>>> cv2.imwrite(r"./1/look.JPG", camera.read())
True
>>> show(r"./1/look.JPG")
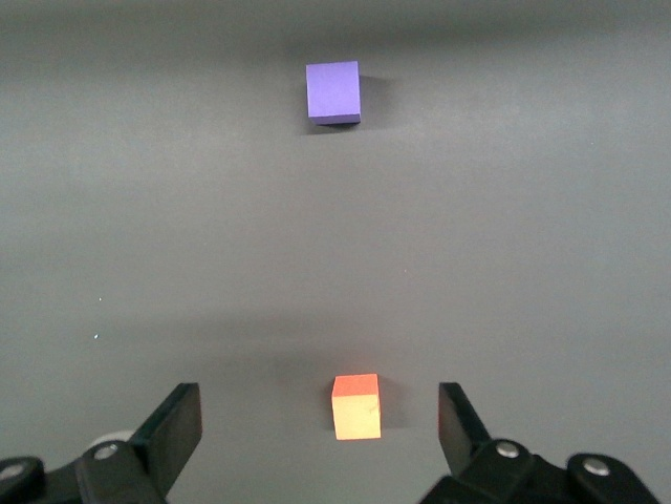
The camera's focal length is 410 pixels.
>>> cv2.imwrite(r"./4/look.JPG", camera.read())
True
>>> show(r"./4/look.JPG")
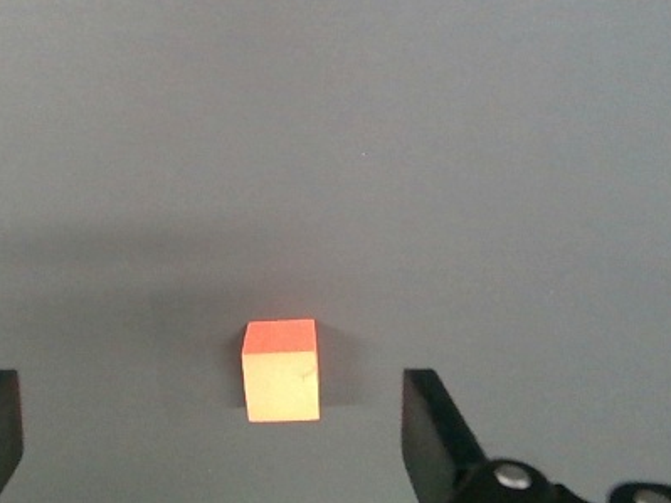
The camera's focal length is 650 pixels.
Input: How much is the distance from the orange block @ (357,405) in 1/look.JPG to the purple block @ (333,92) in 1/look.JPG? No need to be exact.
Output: 396 mm
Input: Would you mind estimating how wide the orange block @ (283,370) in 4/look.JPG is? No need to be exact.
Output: 62 mm
